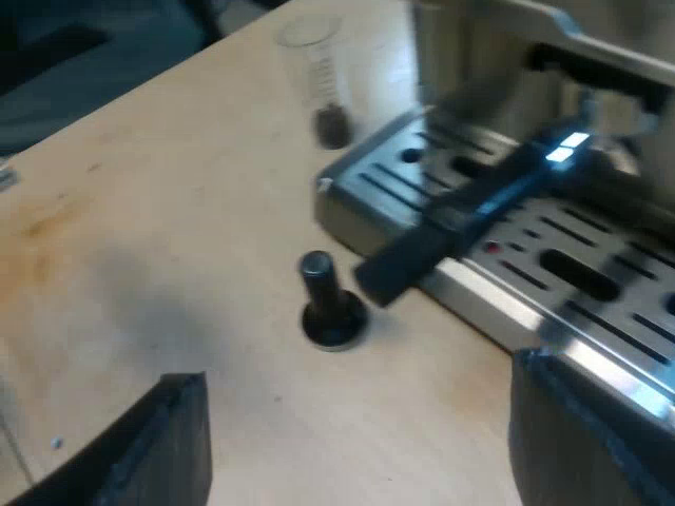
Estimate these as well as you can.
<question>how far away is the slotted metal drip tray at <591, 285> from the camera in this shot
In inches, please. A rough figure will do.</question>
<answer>Looks like 16 inches.</answer>
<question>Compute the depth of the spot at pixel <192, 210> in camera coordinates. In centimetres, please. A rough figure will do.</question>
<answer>It's roughly 60 centimetres from the lens.</answer>
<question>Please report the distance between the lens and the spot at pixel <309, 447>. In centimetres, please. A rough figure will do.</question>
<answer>Depth: 42 centimetres.</answer>
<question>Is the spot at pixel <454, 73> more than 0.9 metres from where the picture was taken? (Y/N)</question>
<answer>N</answer>
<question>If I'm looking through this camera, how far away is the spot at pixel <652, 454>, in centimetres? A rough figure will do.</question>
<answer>Approximately 8 centimetres.</answer>
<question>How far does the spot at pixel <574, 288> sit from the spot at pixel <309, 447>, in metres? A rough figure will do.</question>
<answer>~0.19 metres</answer>
